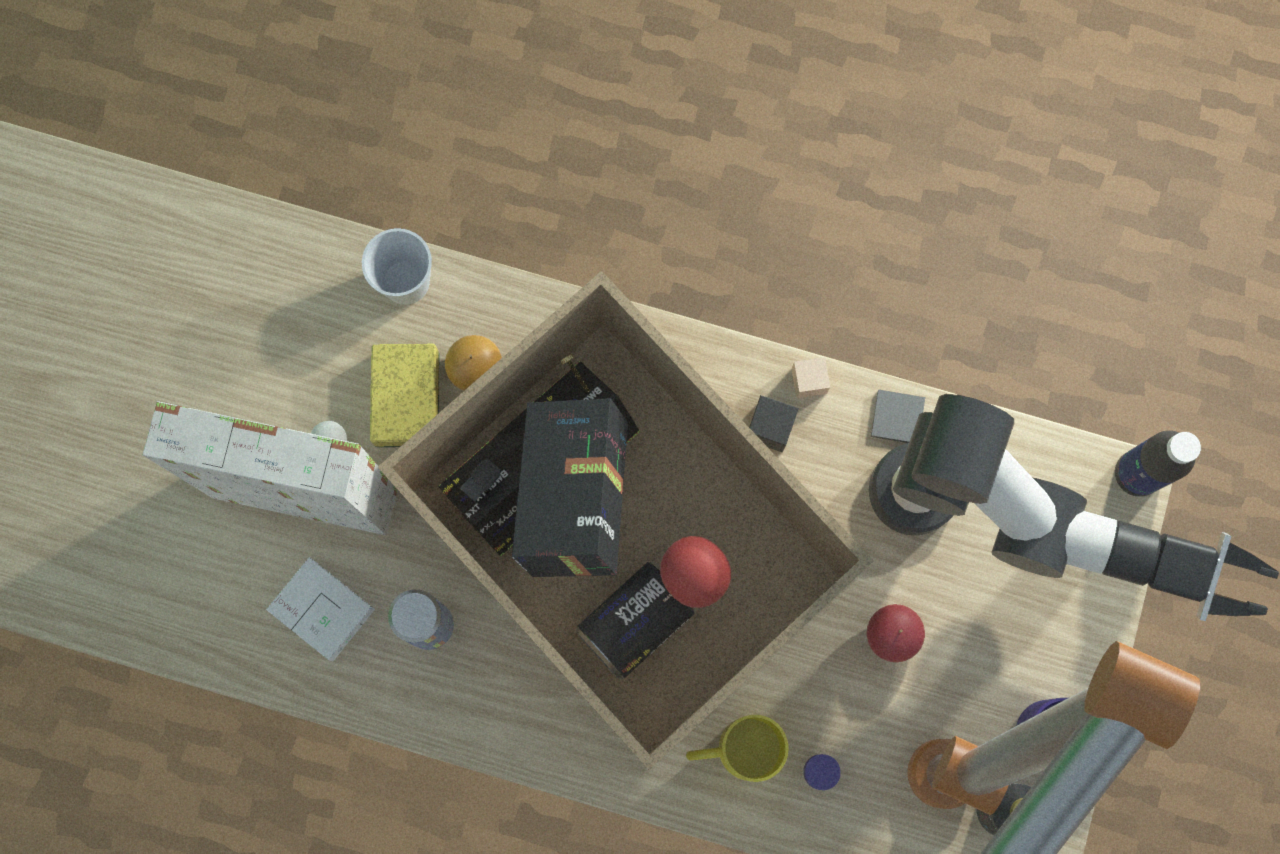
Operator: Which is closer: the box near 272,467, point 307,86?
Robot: box near 272,467
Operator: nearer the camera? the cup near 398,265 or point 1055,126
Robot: cup near 398,265
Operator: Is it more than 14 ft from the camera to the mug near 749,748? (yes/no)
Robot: No
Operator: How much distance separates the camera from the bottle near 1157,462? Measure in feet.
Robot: 5.8
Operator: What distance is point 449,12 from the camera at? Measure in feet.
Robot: 9.7
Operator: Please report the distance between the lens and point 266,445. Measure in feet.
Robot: 5.3
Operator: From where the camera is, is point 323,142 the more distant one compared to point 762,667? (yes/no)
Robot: Yes
